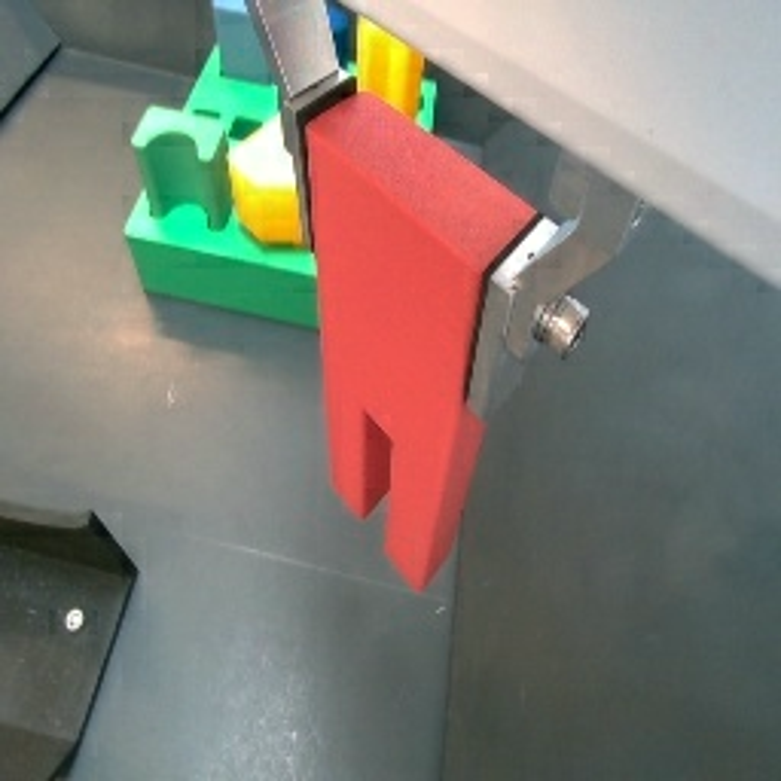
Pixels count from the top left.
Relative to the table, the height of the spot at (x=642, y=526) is four inches.
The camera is thirteen inches above the table.
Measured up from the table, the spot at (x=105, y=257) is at zero inches.
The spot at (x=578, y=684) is three inches above the table.
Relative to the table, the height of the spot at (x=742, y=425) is five inches.
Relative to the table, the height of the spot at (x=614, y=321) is four inches.
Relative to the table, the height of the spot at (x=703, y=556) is five inches.
